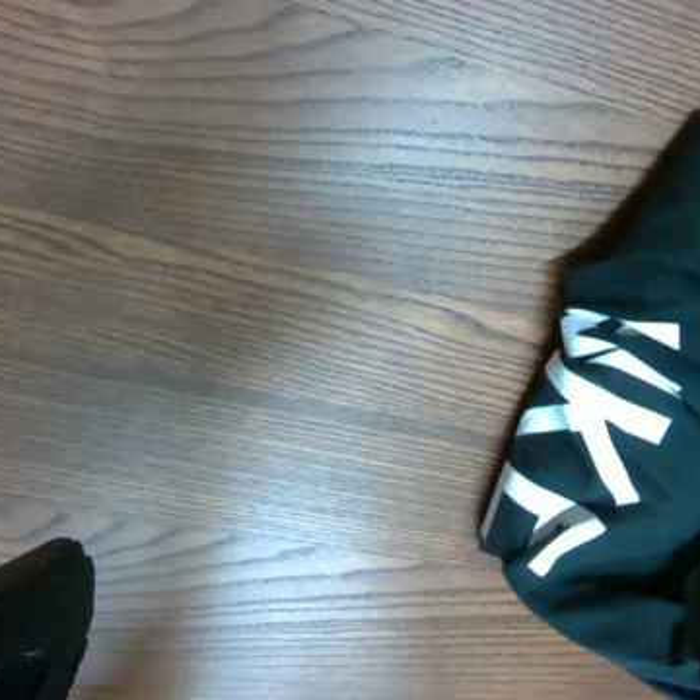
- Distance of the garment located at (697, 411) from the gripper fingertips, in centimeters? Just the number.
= 31.0
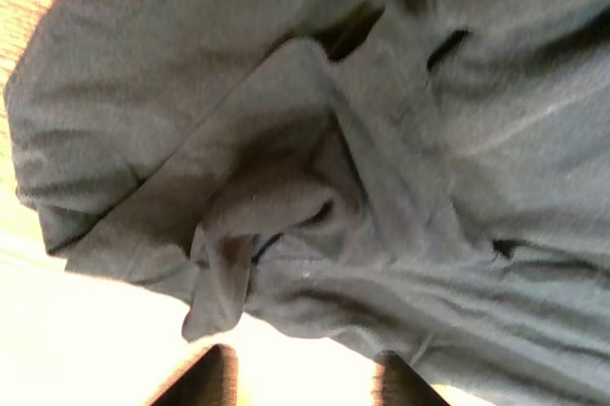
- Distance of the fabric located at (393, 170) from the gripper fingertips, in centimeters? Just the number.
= 8.4
